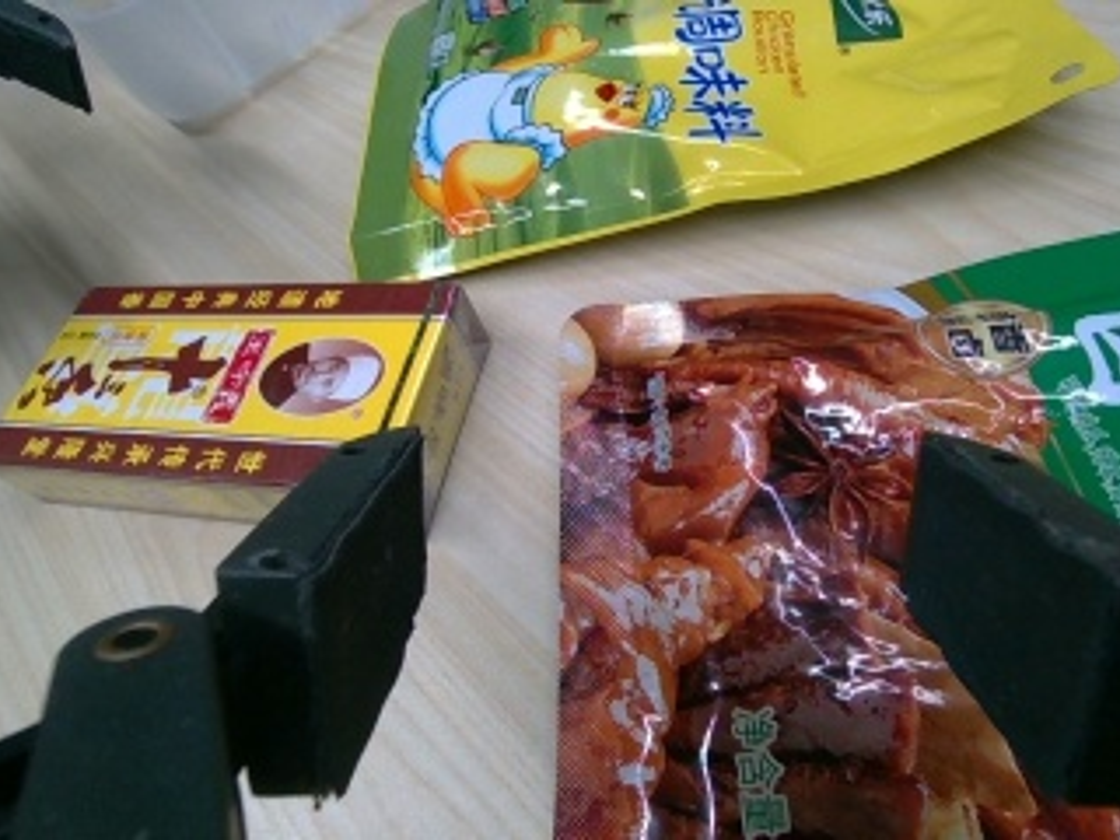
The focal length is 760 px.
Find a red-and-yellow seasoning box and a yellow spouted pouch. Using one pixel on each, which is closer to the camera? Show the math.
Red-and-yellow seasoning box: at (201, 386), depth ≈ 18.4 cm
Yellow spouted pouch: at (582, 117), depth ≈ 21.6 cm
Comparison: 18.4 < 21.6
Answer: red-and-yellow seasoning box
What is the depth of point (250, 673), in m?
0.066
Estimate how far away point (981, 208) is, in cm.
19.1
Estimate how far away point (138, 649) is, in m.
0.062
